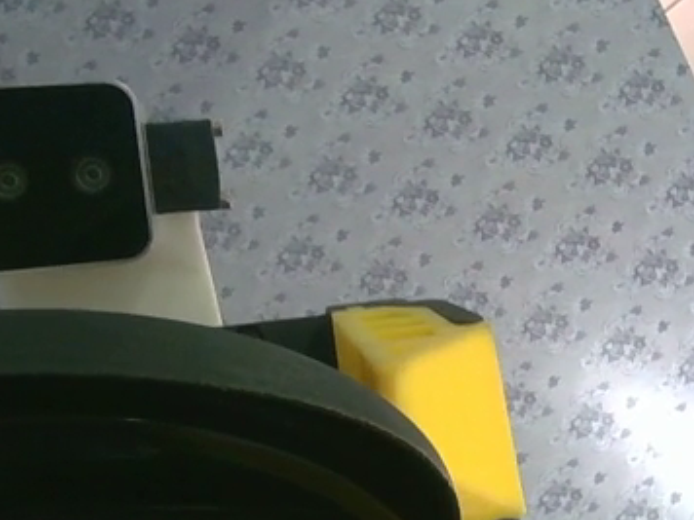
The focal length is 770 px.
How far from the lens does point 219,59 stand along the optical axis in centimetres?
78.4

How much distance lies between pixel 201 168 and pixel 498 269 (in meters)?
0.63

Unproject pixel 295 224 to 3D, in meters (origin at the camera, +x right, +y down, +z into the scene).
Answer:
(-0.051, -0.035, 0.784)

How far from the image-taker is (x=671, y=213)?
78.7 cm

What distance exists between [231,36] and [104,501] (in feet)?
2.42

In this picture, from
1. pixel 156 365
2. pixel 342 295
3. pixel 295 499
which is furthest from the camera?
pixel 342 295

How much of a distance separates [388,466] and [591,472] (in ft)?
2.58

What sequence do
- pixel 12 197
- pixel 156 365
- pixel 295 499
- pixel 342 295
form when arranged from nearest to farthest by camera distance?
pixel 156 365 < pixel 295 499 < pixel 12 197 < pixel 342 295

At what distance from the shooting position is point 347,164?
2.578 feet

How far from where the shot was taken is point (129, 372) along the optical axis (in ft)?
0.21

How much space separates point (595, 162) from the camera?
2.584ft

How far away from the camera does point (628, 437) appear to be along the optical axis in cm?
78.7

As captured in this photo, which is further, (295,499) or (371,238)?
(371,238)

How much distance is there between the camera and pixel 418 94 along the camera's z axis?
78.7 cm

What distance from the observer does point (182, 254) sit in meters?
0.19

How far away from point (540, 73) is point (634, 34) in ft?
0.36

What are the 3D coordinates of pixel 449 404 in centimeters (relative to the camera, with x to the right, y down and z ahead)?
(1.6, 2.2, 11.4)

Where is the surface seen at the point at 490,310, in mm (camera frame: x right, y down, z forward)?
(150, 53, 786)

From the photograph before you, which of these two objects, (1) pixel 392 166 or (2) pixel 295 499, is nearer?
(2) pixel 295 499

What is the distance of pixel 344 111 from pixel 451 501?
728mm

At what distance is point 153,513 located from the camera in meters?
0.10

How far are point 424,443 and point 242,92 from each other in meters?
0.74

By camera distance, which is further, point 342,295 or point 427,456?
point 342,295
